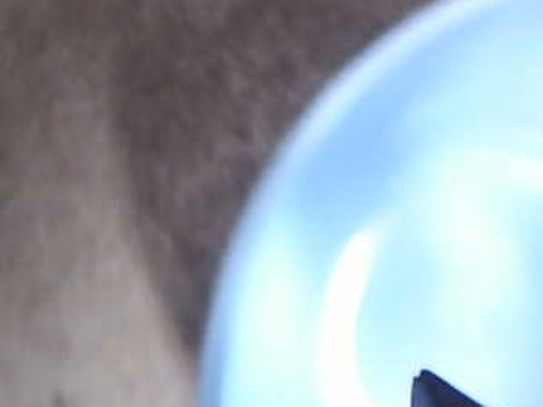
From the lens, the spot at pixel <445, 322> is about 17.5 cm away.
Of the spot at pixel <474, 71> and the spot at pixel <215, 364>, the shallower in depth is the spot at pixel <215, 364>.
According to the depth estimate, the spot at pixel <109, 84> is 16.6 cm from the camera.
